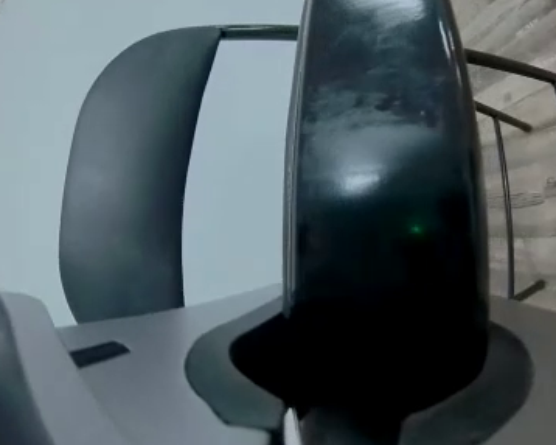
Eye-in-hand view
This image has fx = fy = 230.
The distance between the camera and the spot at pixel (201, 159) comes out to 58.2 centimetres.
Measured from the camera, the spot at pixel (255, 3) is 57.6 centimetres away.
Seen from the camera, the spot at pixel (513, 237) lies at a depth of 42.4 centimetres.
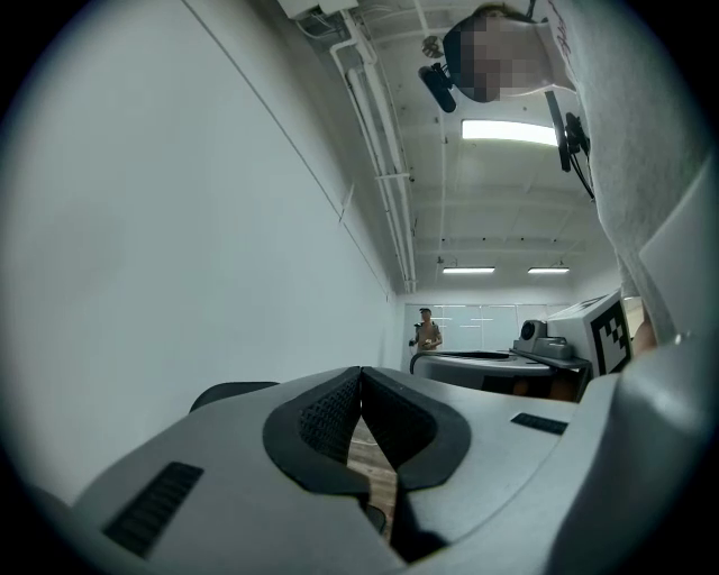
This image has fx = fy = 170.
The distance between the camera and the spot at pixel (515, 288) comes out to 348.5 centimetres.
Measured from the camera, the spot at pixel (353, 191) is 184.3 centimetres away.
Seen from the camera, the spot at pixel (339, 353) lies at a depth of 152.4 centimetres.
